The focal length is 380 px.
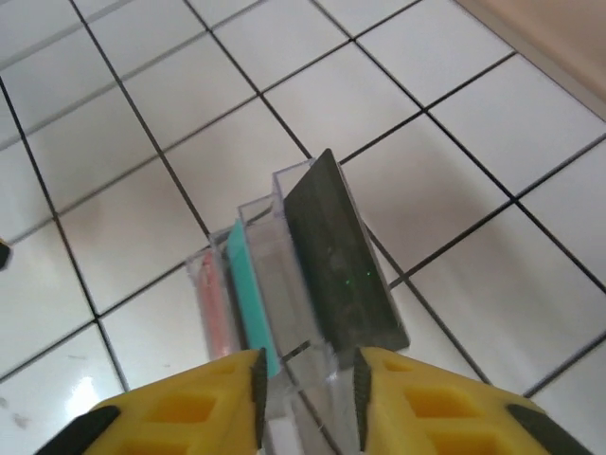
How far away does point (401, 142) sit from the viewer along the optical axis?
0.295 metres

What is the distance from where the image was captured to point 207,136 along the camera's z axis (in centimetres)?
31.7

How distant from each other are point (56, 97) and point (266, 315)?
32.3cm

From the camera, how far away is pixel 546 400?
8.73 inches

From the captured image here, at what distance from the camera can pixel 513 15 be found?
32.0cm

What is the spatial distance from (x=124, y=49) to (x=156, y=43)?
0.033m

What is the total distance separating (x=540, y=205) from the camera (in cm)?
26.4

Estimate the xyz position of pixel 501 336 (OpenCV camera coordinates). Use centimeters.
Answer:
(12.7, 6.7, 23.7)

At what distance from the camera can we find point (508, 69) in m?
0.308

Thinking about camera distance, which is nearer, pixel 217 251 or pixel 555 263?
pixel 217 251

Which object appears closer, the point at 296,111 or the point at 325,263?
the point at 325,263

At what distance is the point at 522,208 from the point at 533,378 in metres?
0.116

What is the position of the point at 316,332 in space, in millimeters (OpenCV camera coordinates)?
(7, 48, 178)

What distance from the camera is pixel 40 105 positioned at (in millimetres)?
353

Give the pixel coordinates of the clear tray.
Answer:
[279,276]

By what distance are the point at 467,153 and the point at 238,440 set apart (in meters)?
0.278

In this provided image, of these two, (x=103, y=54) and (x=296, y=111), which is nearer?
(x=296, y=111)

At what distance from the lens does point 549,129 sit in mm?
284
